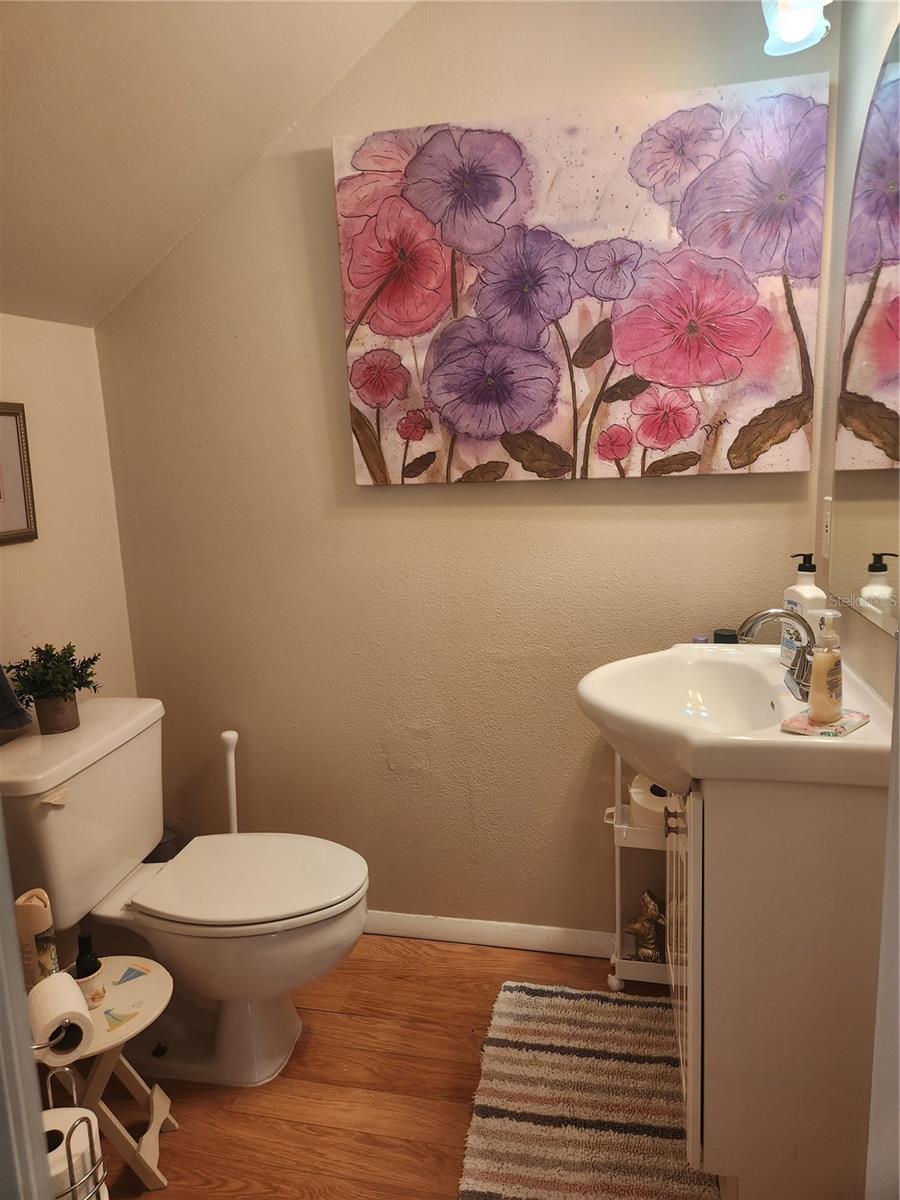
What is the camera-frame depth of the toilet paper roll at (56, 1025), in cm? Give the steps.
Opposite edges: (60, 971), (60, 1066)
Real span across the view ~ 12.8 cm
Span in pixels = 1066 - 971 = 95 px
Focal length ~ 800 px
Distance from the camera = focal length * real span / span in pixels = 800 * 12.8 / 95 = 107.8 cm
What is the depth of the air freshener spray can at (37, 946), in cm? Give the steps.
Opposite edges: (30, 890), (43, 980)
Real span across the view ~ 16.1 cm
Span in pixels = sqrt((43 - 30)**2 + (980 - 890)**2) = 91 px
Distance from the camera = focal length * real span / span in pixels = 800 * 16.1 / 91 = 141.5 cm
